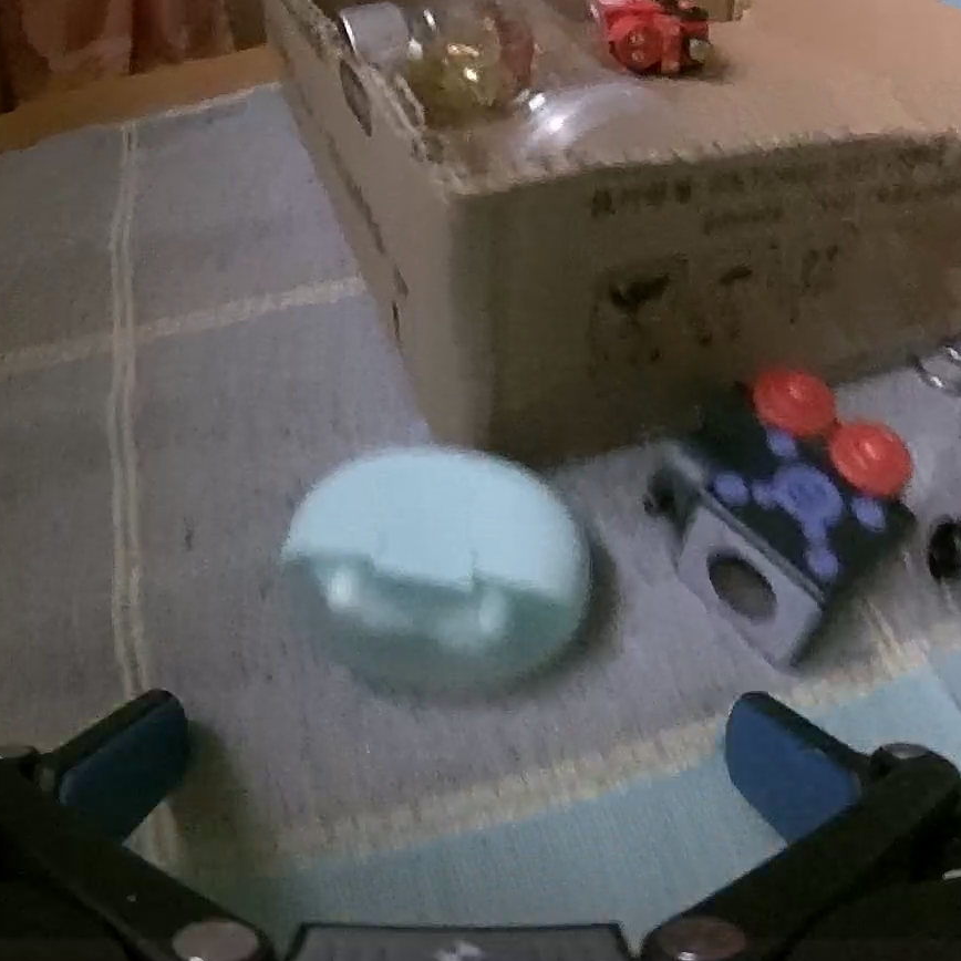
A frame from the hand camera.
### Suppose I mirror this picture across its vertical axis. Would the red toy car then appear on the right or left?
left

### After flipping this image so left swaps with right, is the cardboard box at (876,167) on the left or right?
left

### Would a gripper entering from the right border of the photo reach the cardboard box at (876,167) sooner than one entering from the left border?
yes

